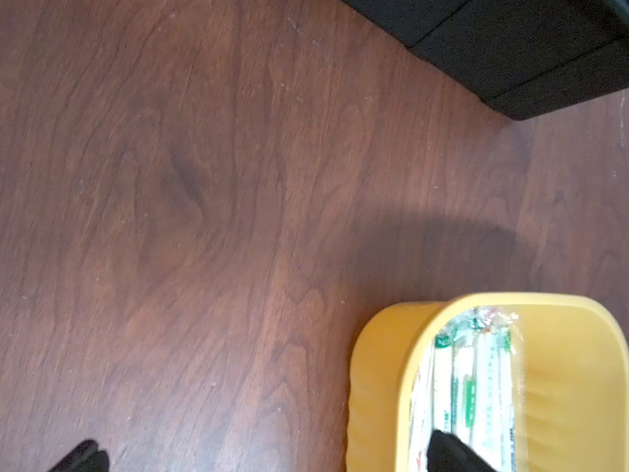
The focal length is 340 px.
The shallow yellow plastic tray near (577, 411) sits 9.6in from the gripper's fingertips.
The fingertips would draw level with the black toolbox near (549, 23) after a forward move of 5.5in.
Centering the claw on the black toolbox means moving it 5.5in to the right and 4.2in up.
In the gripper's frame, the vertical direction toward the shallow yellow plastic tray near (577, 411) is down.
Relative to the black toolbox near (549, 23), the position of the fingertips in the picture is lower.
